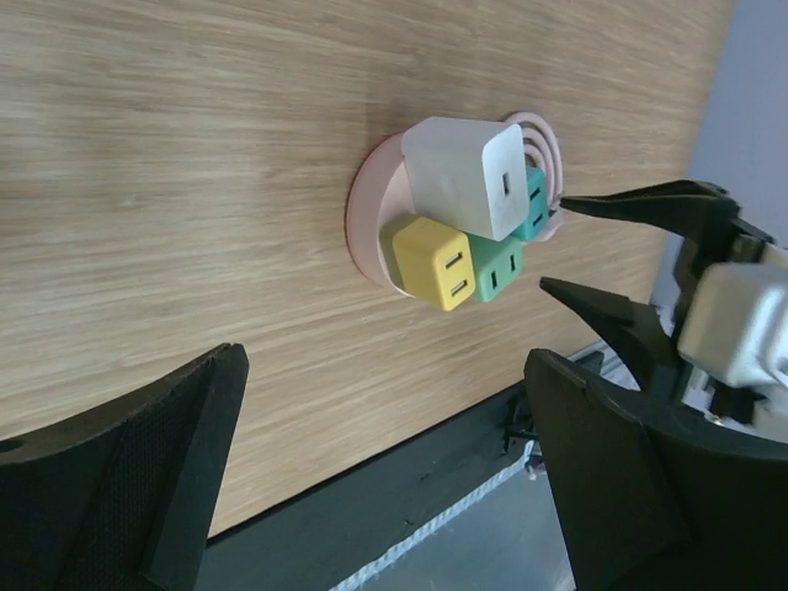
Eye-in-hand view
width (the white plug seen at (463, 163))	0.06m
